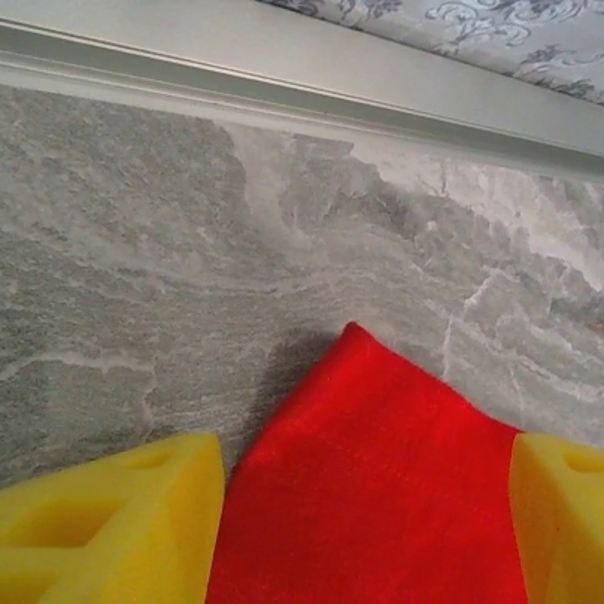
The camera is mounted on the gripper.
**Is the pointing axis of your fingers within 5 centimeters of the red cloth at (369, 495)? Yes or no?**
yes

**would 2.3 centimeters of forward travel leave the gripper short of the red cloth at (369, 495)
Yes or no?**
no

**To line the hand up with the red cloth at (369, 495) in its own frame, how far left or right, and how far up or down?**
0.1 centimeters to the right, 2.0 centimeters down

